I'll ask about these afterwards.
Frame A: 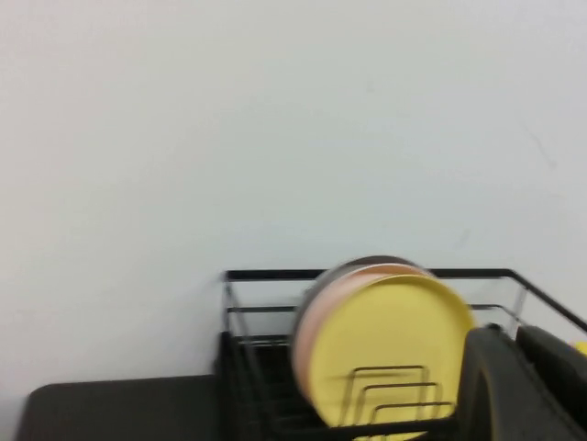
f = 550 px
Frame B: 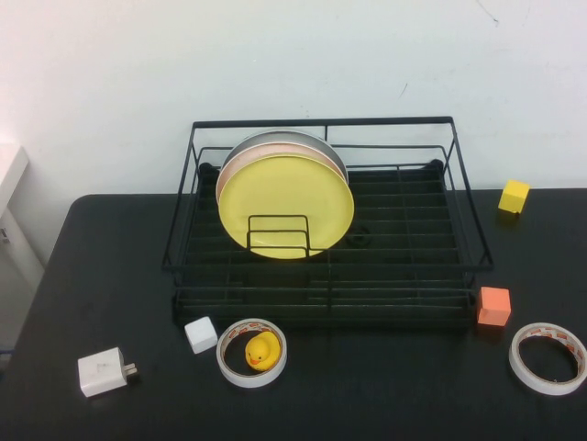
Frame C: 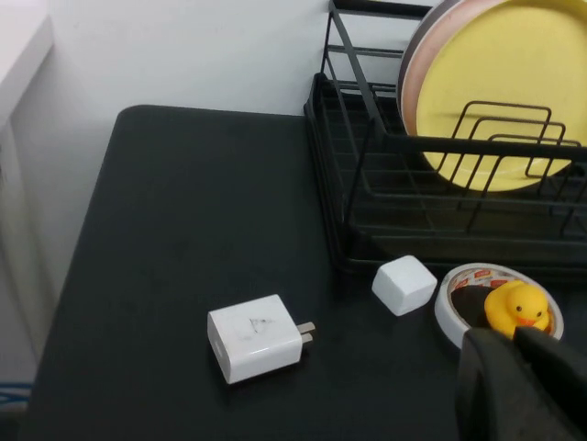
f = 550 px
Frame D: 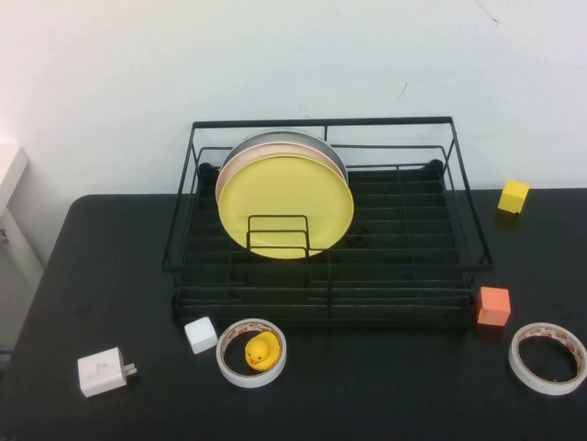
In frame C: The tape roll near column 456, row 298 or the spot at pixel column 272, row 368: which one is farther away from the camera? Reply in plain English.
I'd go with the tape roll near column 456, row 298.
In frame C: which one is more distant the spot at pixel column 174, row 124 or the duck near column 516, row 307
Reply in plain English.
The more distant is the spot at pixel column 174, row 124.
